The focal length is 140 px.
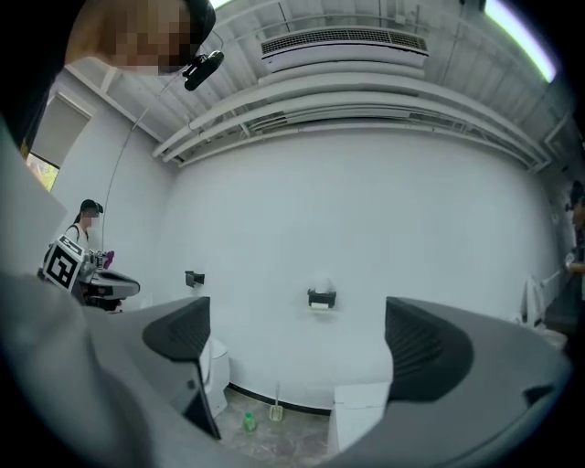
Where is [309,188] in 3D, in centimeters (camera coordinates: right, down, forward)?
(12.5, -33.1, 101.7)

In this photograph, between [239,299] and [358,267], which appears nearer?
[358,267]

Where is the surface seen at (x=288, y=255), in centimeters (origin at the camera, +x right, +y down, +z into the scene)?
(-3.2, 16.0, 93.9)

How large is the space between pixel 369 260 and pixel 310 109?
4.261 feet

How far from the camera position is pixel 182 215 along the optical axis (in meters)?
1.392

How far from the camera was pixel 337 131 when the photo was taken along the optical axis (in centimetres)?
108.1

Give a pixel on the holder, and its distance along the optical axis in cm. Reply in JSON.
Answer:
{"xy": [320, 297], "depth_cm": 75.6}

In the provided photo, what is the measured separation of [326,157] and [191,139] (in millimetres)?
1511

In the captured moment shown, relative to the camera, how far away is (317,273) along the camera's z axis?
2.822 ft

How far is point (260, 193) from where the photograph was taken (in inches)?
44.44

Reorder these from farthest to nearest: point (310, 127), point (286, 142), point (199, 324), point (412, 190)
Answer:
point (286, 142), point (310, 127), point (412, 190), point (199, 324)

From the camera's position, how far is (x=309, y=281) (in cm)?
86.3

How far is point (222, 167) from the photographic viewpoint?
1.372 metres

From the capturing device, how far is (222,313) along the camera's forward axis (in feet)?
3.163

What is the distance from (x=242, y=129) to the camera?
3.885 feet

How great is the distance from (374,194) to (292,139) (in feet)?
3.012

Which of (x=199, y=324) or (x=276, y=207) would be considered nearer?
(x=199, y=324)

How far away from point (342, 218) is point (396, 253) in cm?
42.0
